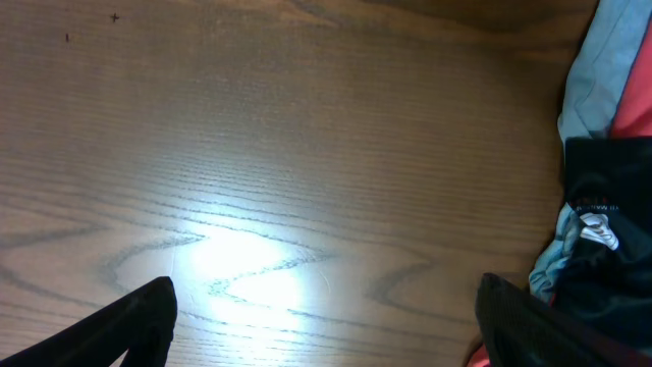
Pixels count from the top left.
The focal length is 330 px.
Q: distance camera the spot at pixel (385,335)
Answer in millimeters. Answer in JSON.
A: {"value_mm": 300}
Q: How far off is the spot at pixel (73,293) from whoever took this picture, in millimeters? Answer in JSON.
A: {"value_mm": 280}
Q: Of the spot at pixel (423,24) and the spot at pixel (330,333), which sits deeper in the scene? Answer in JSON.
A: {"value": "spot at pixel (330,333)"}
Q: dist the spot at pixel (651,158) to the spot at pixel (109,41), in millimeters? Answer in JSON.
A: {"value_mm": 414}
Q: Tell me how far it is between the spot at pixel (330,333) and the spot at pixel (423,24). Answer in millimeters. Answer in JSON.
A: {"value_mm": 269}
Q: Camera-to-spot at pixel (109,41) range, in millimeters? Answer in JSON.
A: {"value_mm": 241}
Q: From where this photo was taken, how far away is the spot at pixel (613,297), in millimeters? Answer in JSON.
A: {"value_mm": 253}
